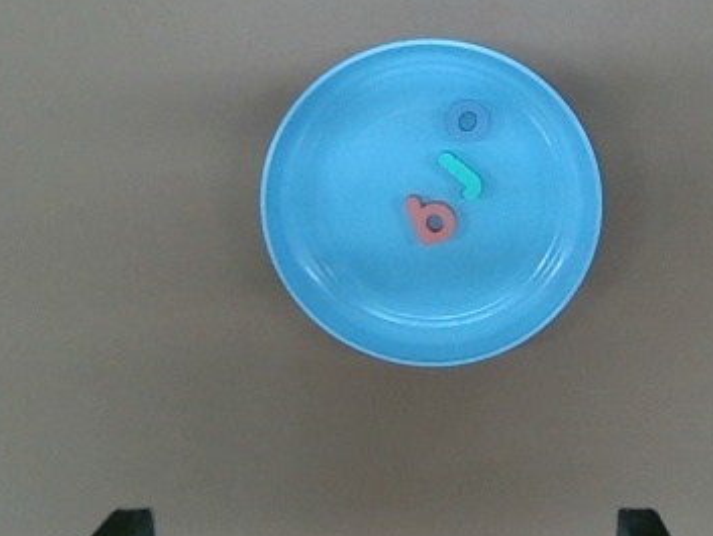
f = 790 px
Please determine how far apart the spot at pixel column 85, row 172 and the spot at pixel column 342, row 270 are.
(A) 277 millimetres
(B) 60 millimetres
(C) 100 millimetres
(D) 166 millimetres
(D) 166 millimetres

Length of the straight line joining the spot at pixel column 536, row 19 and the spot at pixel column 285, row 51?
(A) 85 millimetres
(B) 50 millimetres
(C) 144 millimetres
(C) 144 millimetres

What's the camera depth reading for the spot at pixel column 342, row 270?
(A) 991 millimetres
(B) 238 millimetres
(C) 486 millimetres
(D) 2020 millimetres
(C) 486 millimetres

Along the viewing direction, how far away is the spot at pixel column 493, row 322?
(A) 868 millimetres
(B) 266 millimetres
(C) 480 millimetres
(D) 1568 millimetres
(C) 480 millimetres

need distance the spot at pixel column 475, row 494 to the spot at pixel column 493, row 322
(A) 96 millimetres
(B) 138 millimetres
(B) 138 millimetres

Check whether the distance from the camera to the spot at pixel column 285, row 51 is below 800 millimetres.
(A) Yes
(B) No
(A) Yes

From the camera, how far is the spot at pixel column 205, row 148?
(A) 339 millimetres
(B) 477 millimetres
(B) 477 millimetres

